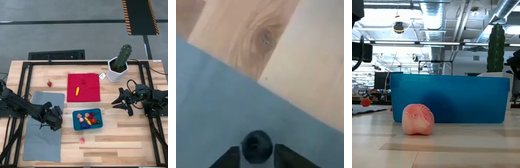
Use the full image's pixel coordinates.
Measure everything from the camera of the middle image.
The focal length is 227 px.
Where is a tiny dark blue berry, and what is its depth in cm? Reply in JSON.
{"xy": [255, 145], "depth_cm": 11.3}
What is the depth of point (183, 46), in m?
0.121
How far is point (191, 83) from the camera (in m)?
0.120
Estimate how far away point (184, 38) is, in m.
0.122
